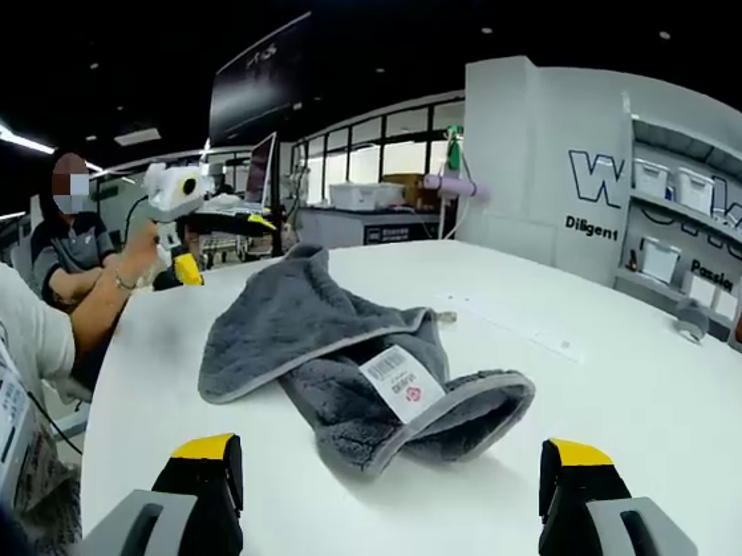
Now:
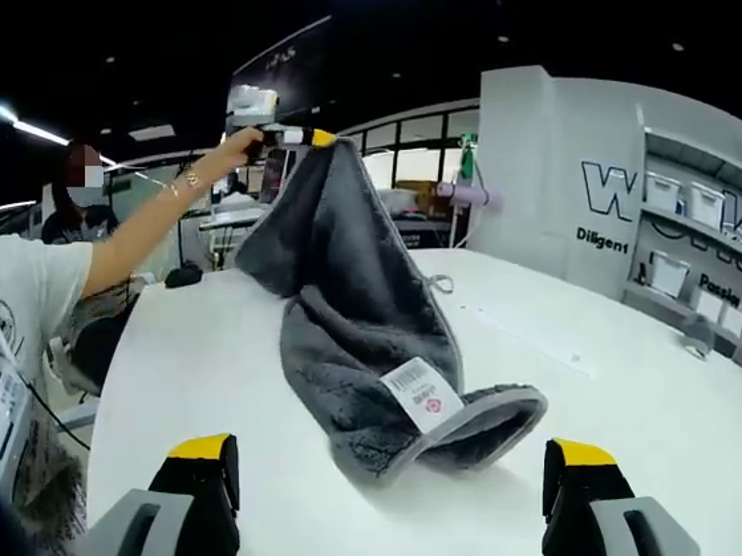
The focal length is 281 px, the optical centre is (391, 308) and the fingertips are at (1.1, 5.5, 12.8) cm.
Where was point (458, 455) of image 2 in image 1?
[444, 446]
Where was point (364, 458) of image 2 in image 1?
[347, 451]
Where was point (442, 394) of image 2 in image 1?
[422, 382]
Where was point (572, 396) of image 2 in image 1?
[562, 382]
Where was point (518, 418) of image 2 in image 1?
[506, 407]
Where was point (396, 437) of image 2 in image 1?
[378, 429]
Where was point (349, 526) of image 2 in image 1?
[336, 521]
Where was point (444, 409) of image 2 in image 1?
[423, 397]
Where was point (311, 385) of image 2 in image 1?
[295, 380]
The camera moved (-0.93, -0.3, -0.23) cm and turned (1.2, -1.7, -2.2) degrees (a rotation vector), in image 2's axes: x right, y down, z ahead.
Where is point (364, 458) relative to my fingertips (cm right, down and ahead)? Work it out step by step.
In image 1: (347, 451)
Lens distortion: too large to triangulate
Estimated depth ≈ 17.4 cm
Right of the camera ≈ -1.9 cm
Down from the camera ≈ 10.4 cm
From the fingertips = (right, down, depth) − fingertips = (-1.9, 10.4, 17.4) − (1.1, 5.5, 12.8) = (-3.0, 4.9, 4.6) cm
Would the fingertips close on that exact spot? no
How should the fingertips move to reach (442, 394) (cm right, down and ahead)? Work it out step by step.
In image 1: (422, 382)
Lens distortion: too large to triangulate
Estimated depth ≈ 14.3 cm
Right of the camera ≈ 2.7 cm
Down from the camera ≈ 4.6 cm
From the fingertips = (right, down, depth) − fingertips = (2.7, 4.6, 14.3) − (1.1, 5.5, 12.8) = (1.6, -0.9, 1.5) cm
Would the fingertips close on that exact spot? no
